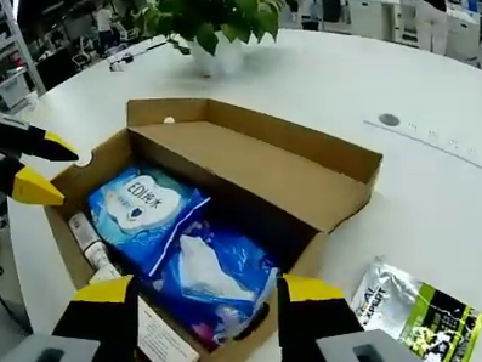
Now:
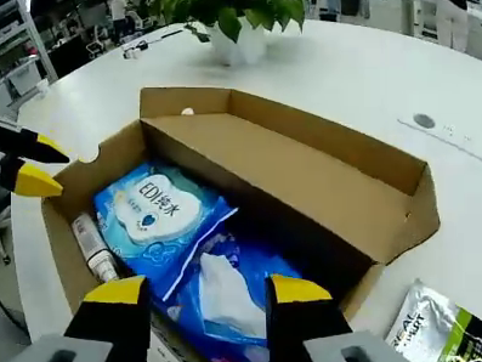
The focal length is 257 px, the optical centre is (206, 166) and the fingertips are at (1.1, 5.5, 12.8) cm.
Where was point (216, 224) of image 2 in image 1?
[192, 211]
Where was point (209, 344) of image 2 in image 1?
[187, 306]
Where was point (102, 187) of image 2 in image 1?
[95, 189]
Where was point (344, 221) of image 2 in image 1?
[299, 204]
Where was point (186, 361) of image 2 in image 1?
[168, 322]
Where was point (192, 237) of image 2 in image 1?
[173, 223]
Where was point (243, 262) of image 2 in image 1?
[216, 242]
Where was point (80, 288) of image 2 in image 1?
[77, 273]
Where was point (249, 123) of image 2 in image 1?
[223, 128]
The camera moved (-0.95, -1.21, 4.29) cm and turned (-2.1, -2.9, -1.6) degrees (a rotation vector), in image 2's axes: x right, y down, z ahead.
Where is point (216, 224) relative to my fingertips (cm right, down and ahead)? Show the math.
Match in image 1: (192, 211)
Lens distortion: small
With the camera's turn undone = (192, 211) rotated by (2.1, 2.9, 1.6) degrees = (204, 201)
Shift in y = 201 - 224 = -23 px
Pixels from centre = 201 - 166 = 35 px
Depth = (focal length * move down - pixels from centre * move ahead) / shift = (257 * (-1.21) - 35 * 4.29) / (-23) = (-310.97 - 150.15) / (-23) = -461.12 / (-23) = 20.0 cm
Right of the camera = (x - centre x) * depth / focal length = (216 - 206) * 20.0 / 257 = 0.8 cm
Down from the camera = (y - centre y) * depth / focal length = (224 - 166) * 20.0 / 257 = 4.5 cm
Offset = (right, down, depth) - fingertips = (0.8, 4.5, 20.0) - (1.1, 5.5, 12.8) = (-0.3, -1.0, 7.2) cm
If I closed now, would that point be between the fingertips? no
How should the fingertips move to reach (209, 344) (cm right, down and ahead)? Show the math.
Match in image 1: (187, 306)
Lens distortion: too large to triangulate
Depth: about 13.6 cm
Right of the camera: about 0.2 cm
Down from the camera: about 11.4 cm
Offset = (right, down, depth) - fingertips = (0.2, 11.4, 13.6) - (1.1, 5.5, 12.8) = (-0.9, 5.9, 0.8) cm
If I closed now, would that point be between the fingertips? no
